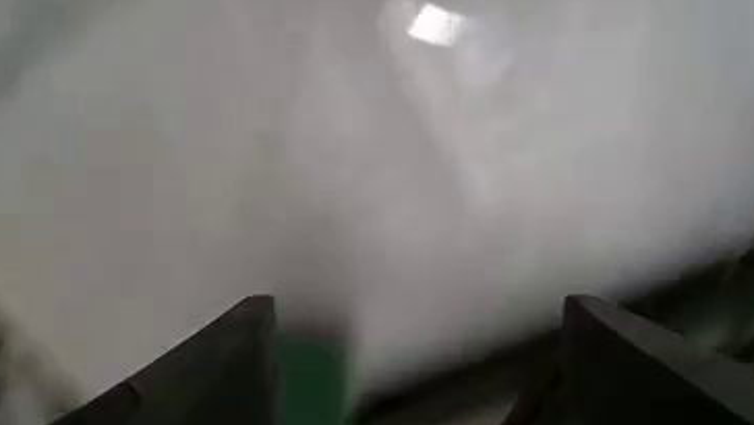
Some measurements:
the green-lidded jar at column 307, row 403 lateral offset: 32 mm to the left
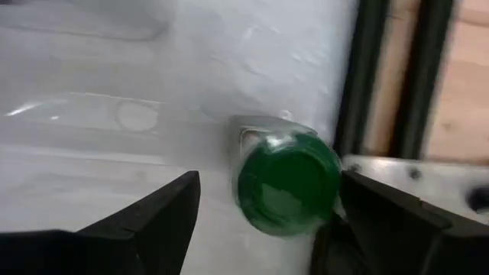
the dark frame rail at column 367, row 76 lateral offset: 84 mm to the right
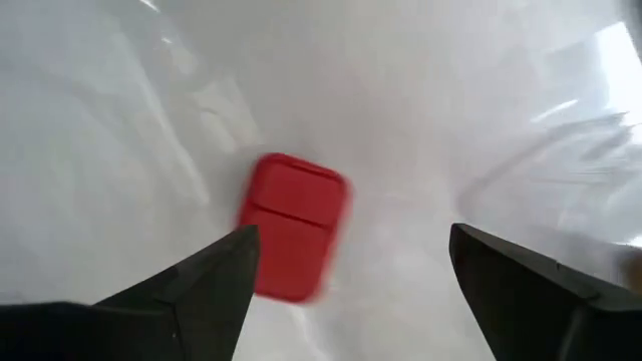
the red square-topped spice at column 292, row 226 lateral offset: 26 mm to the left
